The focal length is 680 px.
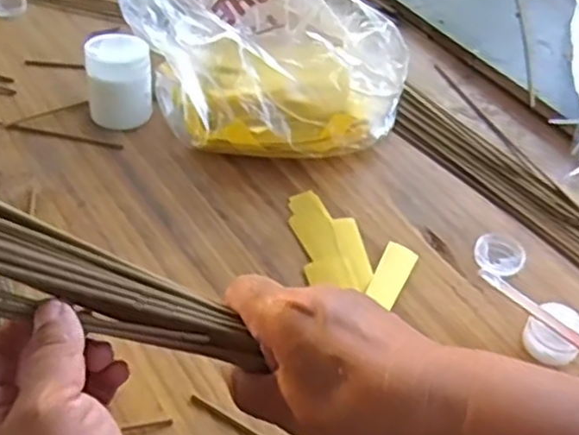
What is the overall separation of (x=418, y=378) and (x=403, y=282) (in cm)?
23.0

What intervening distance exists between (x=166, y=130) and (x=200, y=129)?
0.145ft

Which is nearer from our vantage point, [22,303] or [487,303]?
[22,303]

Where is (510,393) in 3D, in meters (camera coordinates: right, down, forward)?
(0.086, 0.068, 0.268)

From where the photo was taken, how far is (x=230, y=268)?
0.497 metres

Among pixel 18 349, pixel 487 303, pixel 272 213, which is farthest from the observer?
pixel 272 213

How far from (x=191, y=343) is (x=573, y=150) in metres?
0.451

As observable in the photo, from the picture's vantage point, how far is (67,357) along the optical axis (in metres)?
0.259

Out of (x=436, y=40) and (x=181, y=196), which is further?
(x=436, y=40)

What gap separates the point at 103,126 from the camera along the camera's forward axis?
0.605 meters

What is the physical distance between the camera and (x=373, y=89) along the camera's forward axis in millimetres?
557

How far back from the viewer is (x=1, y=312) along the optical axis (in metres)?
0.282

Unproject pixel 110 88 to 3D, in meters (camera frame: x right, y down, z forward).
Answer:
(-0.153, -0.111, 0.583)

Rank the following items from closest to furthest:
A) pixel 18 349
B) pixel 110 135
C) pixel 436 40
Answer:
pixel 18 349
pixel 110 135
pixel 436 40

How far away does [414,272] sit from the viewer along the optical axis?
1.675 ft

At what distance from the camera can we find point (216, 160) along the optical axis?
0.583 meters

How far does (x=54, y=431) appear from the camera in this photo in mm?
236

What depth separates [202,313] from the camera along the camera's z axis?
305 millimetres

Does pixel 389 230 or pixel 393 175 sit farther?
pixel 393 175

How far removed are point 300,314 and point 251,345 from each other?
31 mm

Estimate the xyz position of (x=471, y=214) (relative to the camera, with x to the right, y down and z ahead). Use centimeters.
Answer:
(15.0, -0.3, 56.2)

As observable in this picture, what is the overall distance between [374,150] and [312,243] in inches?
5.42

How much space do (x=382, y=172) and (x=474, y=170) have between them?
0.082 meters
